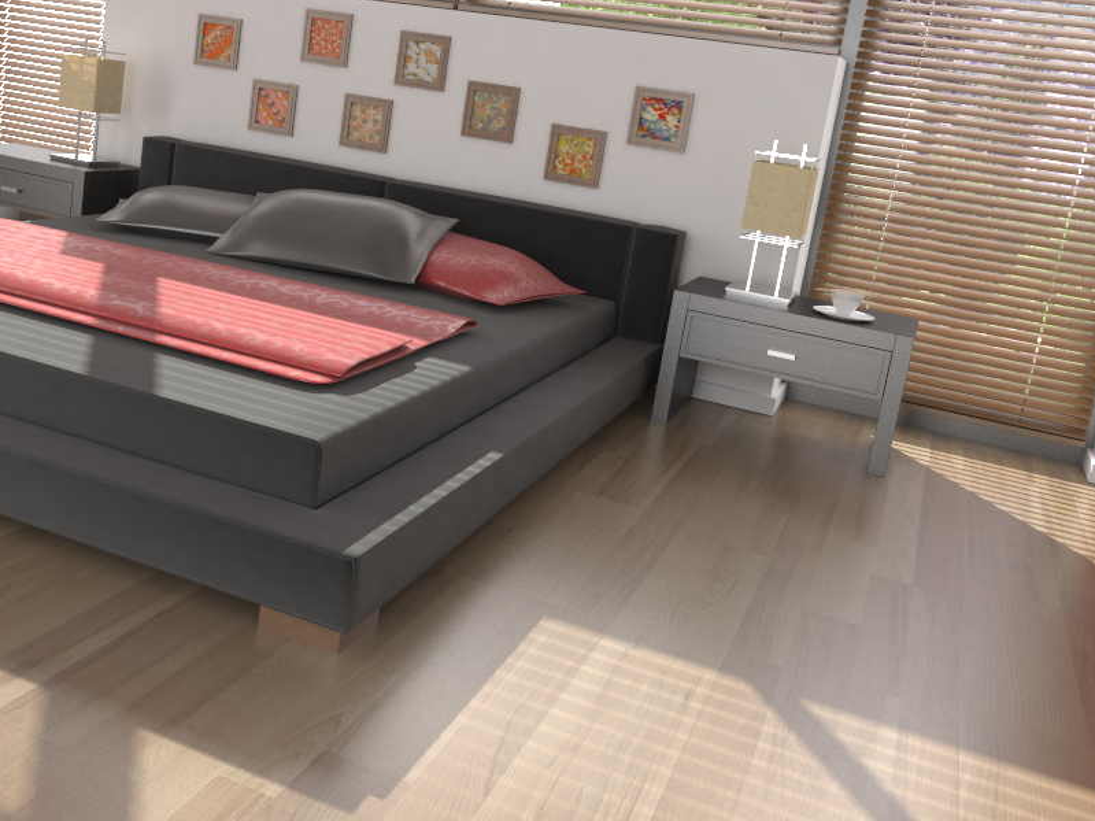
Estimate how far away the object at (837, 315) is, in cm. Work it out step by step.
Endpoints: (812, 309), (874, 318)
Actual size ≈ 18.8 cm
Size in pixels = sqrt((874 - 812)^2 + (318 - 309)^2) = 63 px
Focal length ≈ 1220 px
Depth = focal length * actual size / size in pixels = 1220 * 18.8 / 63 = 364.1 cm
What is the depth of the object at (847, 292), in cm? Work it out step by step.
Endpoints: (814, 292), (871, 294)
Actual size ≈ 17.3 cm
Size in pixels = sqrt((871 - 814)^2 + (294 - 292)^2) = 57 px
Depth = focal length * actual size / size in pixels = 1220 * 17.3 / 57 = 370.3 cm
